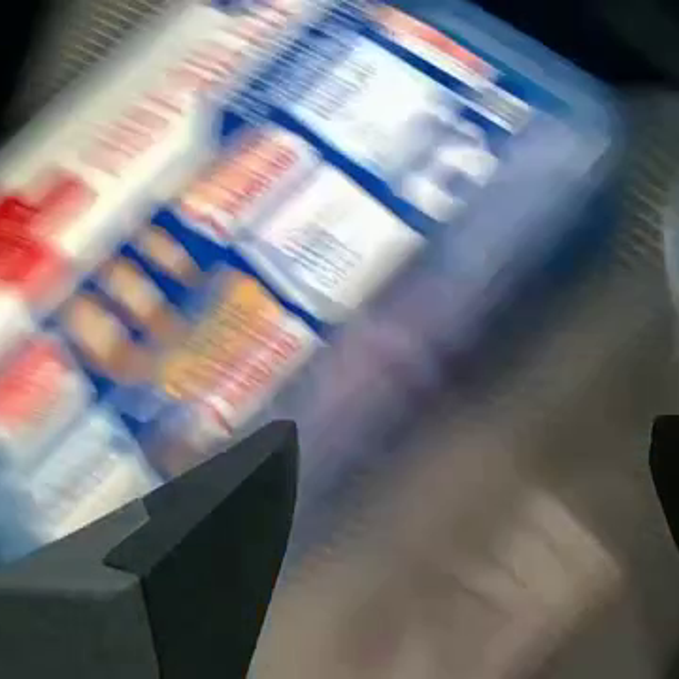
the kit at [236, 227] left/right of gripper - left
EE vertical move in image to aim at the kit at [236, 227] - up
